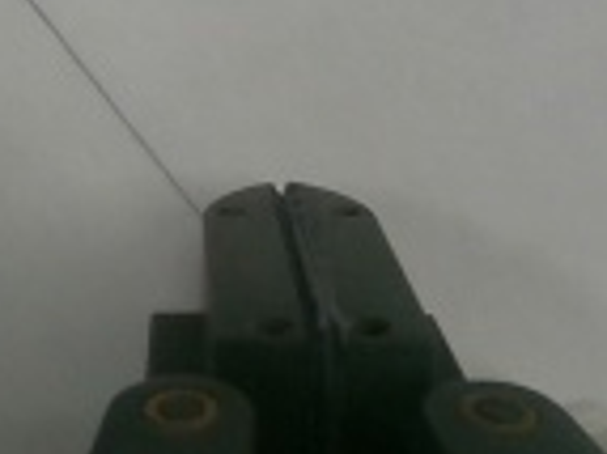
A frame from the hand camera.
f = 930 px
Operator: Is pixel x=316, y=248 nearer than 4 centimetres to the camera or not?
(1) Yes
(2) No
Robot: 2
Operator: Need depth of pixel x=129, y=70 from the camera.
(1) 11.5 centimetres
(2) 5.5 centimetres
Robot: 1
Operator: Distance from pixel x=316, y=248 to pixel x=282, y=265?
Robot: 0.4 centimetres.
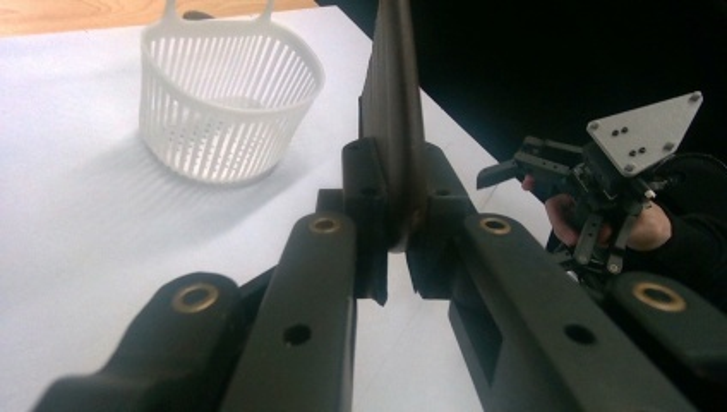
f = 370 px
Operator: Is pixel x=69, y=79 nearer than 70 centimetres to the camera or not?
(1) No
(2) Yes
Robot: 2
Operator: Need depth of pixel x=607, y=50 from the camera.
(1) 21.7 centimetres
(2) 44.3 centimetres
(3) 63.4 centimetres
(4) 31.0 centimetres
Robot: 3
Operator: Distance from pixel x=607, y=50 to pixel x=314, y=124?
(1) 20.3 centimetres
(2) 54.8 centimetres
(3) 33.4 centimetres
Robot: 2
